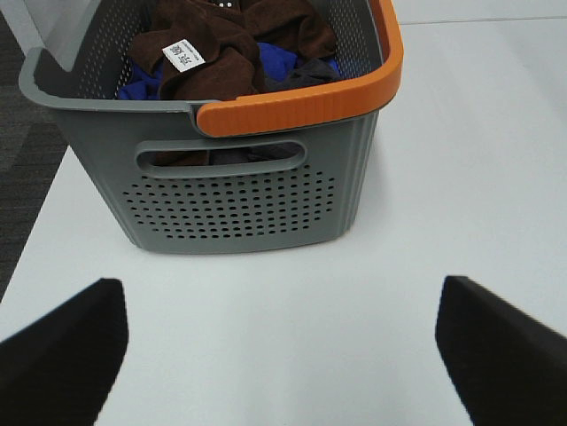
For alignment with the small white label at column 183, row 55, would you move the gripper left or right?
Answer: Left
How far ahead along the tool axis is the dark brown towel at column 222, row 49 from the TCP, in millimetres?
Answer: ~359 millimetres
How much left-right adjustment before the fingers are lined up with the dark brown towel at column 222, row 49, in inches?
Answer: Left 2.1 inches
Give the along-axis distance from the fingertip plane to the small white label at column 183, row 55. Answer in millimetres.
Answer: ~333 millimetres
